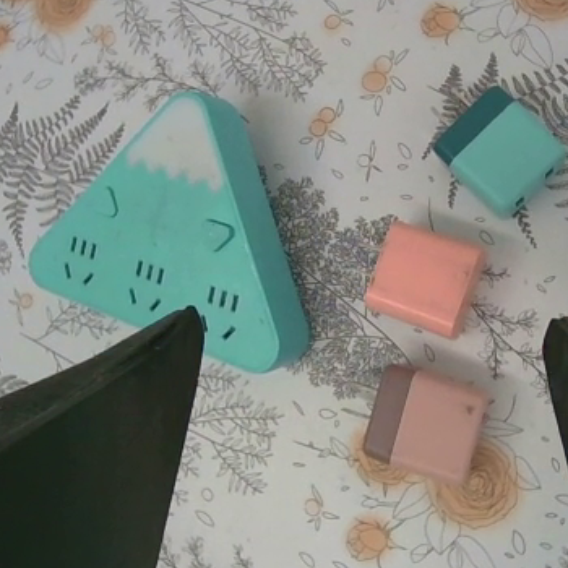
- After a left-right flip of the image, is the teal triangular socket at 172,231 to the left or right of the pink square block at 426,276?
1. right 2. left
- 1
- For someone facing the lens head-on, which arm, right or left, could reach the teal triangular socket at 172,231 without crossing their body?
1. right 2. left
- 1
- Which way, left or right, should the pink square block at 426,276 be pushed, as seen from the camera, to bring it to the middle of the picture?
1. right 2. left
- 2
